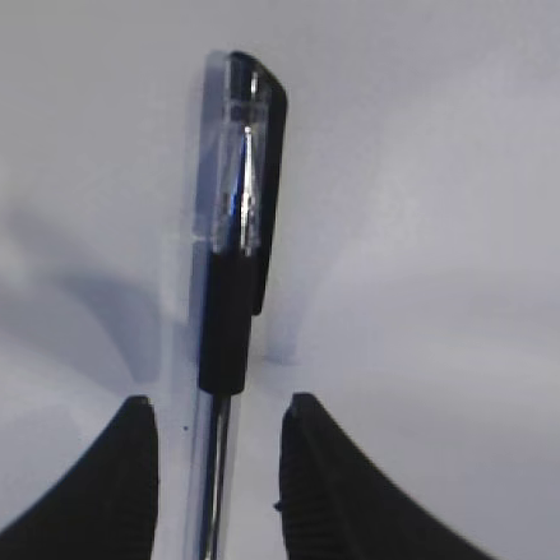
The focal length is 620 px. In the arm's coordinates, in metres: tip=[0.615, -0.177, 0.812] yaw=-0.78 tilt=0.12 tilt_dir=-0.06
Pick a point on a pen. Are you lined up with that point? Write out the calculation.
Pen: pixel (234, 294)
Spot straight below the gripper: (211, 383)
Error right in the picture ≈ 0.005 m
Error up in the picture ≈ 0.019 m
Picture right, in the arm's axes = (cos(yaw), sin(yaw)) = (cos(-0.78), sin(-0.78)) = (0.711, -0.703)
Picture up, in the arm's axes = (-sin(yaw), cos(yaw)) = (0.703, 0.711)
Move = error right * picture right + error up * picture up = 0.005 * (0.711, -0.703) + 0.019 * (0.703, 0.711) = (0.017, 0.010) m
New position = tip + move = (0.615, -0.177) + (0.017, 0.010) = (0.632, -0.167) m
Length of the move = sqrt(0.017^2 + 0.010^2) = 0.01972 m
Lined up (within 0.02 m)? 0.01972 < 0.02, so yes
